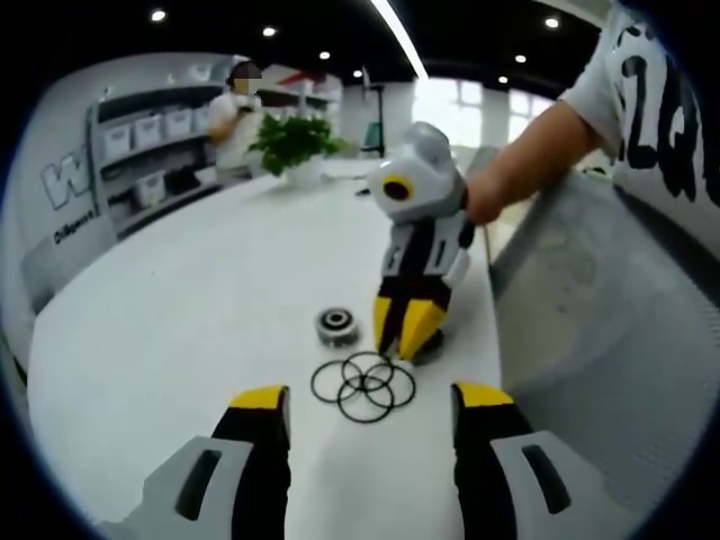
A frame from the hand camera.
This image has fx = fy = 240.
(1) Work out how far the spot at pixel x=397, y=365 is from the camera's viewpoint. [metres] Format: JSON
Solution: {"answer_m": 0.202}
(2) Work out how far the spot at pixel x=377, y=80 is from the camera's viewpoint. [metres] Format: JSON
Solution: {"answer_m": 3.803}
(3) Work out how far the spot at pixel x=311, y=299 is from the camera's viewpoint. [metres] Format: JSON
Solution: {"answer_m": 0.281}
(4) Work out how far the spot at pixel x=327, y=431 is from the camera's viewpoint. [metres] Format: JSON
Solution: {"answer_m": 0.148}
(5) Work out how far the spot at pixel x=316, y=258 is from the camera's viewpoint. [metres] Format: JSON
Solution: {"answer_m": 0.370}
